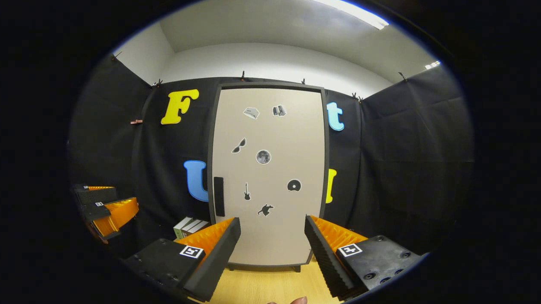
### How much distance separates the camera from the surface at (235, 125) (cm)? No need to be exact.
Its depth is about 44 cm.

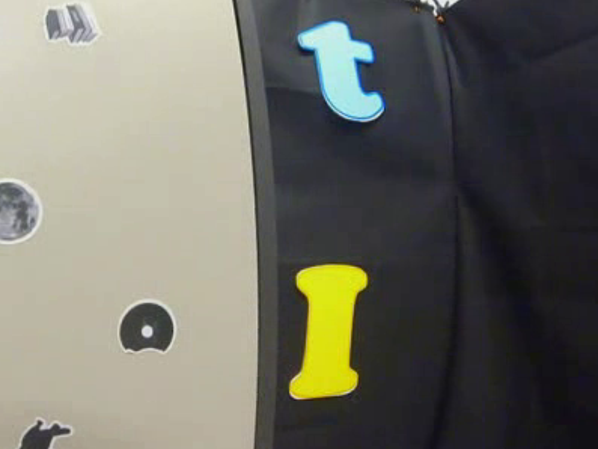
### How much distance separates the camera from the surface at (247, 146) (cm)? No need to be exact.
Its depth is about 39 cm.

